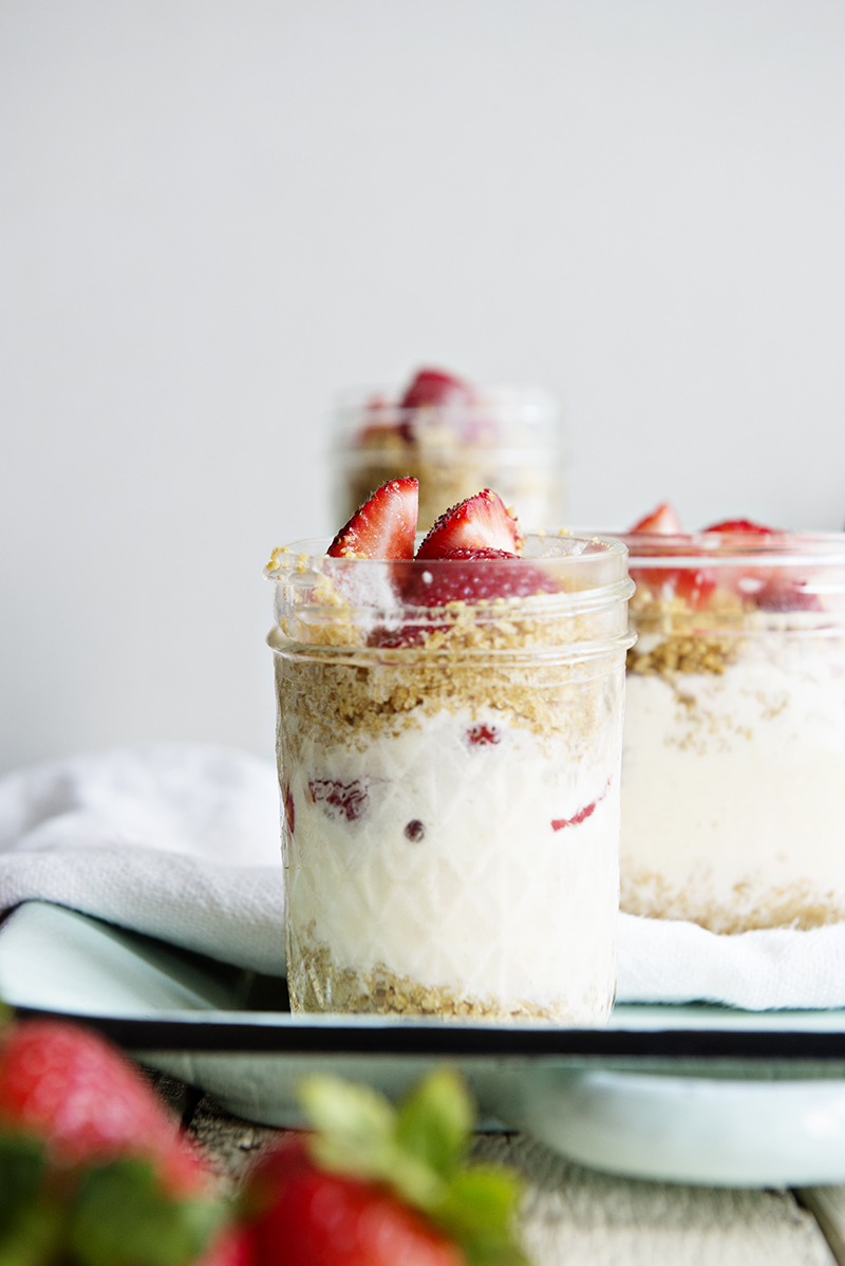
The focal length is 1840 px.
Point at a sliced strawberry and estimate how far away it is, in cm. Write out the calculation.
Position in the image: (473, 579)
Opposite edges: (400, 582), (549, 575)
Apparent size = √((549 − 400)² + (582 − 575)²) = 149 px
Physical size ≈ 2.8 cm
Depth = focal length × physical size / apparent size = 1840 × 2.8 / 149 = 34.6 cm
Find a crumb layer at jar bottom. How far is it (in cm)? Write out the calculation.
Position in the image: (425, 998)
Opposite edges: (288, 983), (607, 1016)
Apparent size = √((607 − 288)² + (1016 − 983)²) = 321 px
Physical size ≈ 6.4 cm
Depth = focal length × physical size / apparent size = 1840 × 6.4 / 321 = 36.7 cm
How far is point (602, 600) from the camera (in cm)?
36.6
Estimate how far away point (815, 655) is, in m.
0.44
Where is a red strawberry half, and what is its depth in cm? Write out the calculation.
Position in the image: (473, 528)
Opposite edges: (416, 551), (513, 518)
Apparent size = √((513 − 416)² + (551 − 518)²) = 102 px
Physical size ≈ 2.1 cm
Depth = focal length × physical size / apparent size = 1840 × 2.1 / 102 = 37.9 cm
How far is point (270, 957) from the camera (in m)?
0.41
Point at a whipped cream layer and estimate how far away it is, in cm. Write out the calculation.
Position in the image: (454, 869)
Opposite edges: (287, 858), (616, 879)
Apparent size = √((616 − 287)² + (879 − 858)²) = 330 px
Physical size ≈ 6.5 cm
Depth = focal length × physical size / apparent size = 1840 × 6.5 / 330 = 36.2 cm
